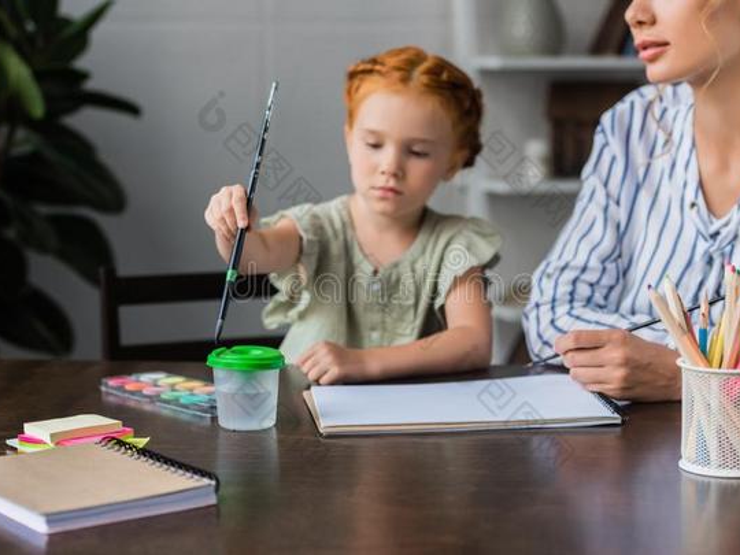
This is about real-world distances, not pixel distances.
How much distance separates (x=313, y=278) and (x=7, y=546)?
99cm

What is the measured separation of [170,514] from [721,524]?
1.49 ft

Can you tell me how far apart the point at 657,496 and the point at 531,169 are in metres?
2.53

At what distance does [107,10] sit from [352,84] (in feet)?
5.01

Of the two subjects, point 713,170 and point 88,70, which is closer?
point 713,170

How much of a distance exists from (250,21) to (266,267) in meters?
1.82

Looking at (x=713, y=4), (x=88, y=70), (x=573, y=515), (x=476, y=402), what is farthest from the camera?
(x=88, y=70)

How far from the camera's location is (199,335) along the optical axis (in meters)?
3.45

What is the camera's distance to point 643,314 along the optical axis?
1726 mm

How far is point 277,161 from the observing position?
340 centimetres

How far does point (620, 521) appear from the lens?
3.01ft

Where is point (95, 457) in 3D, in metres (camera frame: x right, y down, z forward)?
(-0.25, 0.17, 1.04)

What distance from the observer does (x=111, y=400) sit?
1367 millimetres

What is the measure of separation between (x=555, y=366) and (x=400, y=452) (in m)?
0.50

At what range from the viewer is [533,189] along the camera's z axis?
3.43m

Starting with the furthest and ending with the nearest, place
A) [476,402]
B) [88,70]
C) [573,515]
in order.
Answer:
[88,70] → [476,402] → [573,515]

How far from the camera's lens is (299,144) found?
3430mm

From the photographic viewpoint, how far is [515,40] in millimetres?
3344

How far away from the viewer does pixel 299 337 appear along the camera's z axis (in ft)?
5.97

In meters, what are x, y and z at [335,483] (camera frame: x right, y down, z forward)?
(-0.03, 0.19, 1.03)

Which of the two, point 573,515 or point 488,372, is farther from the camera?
point 488,372

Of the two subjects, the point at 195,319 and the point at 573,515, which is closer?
the point at 573,515

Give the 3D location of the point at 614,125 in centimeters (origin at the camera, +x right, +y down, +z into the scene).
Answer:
(40, -25, 185)
